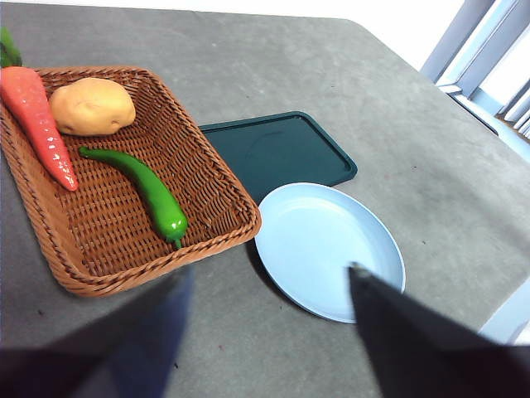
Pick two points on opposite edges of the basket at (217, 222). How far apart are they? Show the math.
Actual size ≈ 20.3 cm
Opposite edges: (24, 203), (200, 131)
Size in pixels = √((200 - 24)² + (203 - 131)²) = 190 px
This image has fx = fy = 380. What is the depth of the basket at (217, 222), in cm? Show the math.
Depth = focal length × actual size / size in pixels = 380 × 20.3 / 190 = 40.6 cm
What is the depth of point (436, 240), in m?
0.569
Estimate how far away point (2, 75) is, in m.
0.381
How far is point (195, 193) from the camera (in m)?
0.439
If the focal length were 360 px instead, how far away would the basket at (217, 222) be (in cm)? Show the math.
Depth = focal length × actual size / size in pixels = 360 × 20.3 / 190 = 38.5 cm
